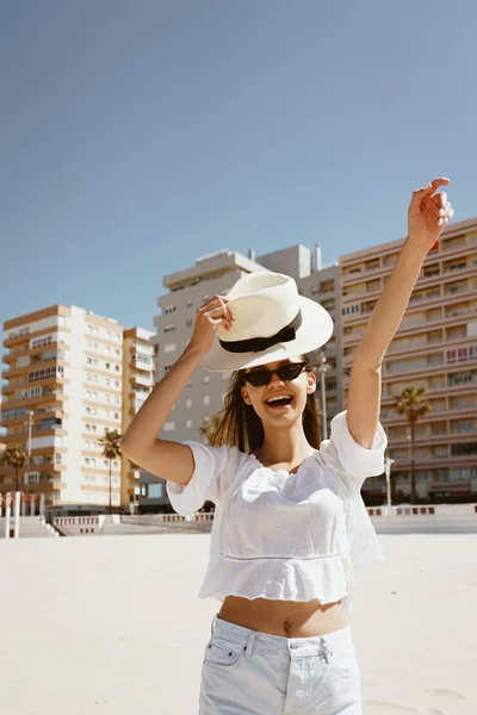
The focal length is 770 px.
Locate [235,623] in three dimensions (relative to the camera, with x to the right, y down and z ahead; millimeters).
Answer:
(-10, 863, 2500)

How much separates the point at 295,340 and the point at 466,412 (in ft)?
251

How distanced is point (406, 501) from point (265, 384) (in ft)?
248

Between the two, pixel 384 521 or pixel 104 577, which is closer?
pixel 104 577

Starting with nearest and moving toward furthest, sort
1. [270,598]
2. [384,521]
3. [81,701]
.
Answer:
[270,598] → [81,701] → [384,521]

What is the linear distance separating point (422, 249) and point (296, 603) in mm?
1228

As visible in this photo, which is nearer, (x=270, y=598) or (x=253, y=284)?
(x=270, y=598)

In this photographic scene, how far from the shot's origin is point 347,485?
2.66 meters

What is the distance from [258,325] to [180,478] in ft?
1.97

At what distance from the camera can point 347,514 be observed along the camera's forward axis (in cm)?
264

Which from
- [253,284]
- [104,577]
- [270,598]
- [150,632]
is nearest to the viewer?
[270,598]

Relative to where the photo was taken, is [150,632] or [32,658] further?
[150,632]

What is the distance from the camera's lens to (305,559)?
8.07 ft

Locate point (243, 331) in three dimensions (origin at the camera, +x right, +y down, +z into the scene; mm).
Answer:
(19, -92, 2775)

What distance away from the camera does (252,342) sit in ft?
9.09

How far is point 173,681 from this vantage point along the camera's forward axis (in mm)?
6961

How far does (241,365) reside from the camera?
2.75m

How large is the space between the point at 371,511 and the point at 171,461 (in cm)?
4619

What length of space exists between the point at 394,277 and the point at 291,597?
1096 millimetres

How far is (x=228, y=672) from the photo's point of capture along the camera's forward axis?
239cm

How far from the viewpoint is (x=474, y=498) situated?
70000 millimetres

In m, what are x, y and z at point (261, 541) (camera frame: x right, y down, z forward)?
(0.08, 0.59, 2.49)

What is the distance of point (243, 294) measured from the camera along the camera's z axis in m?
2.79
